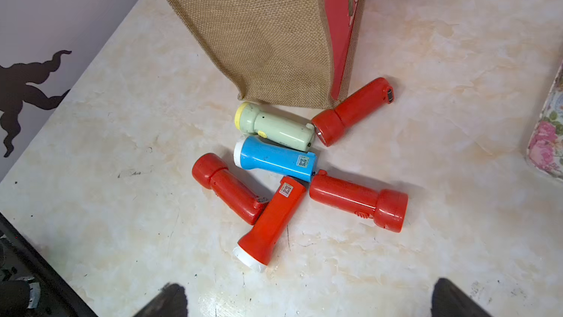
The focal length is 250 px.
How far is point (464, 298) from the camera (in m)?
0.08
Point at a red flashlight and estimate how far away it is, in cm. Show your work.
Position in the image: (331, 121)
Endpoints: (317, 134), (389, 83)
Apparent size = √((389 - 317)² + (134 - 83)²) = 88 px
Physical size ≈ 12.3 cm
Distance = focal length · physical size / apparent size = 250 · 12.3 / 88 = 34.9 cm
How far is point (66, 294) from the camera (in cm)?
39.3
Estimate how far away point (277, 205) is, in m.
0.34
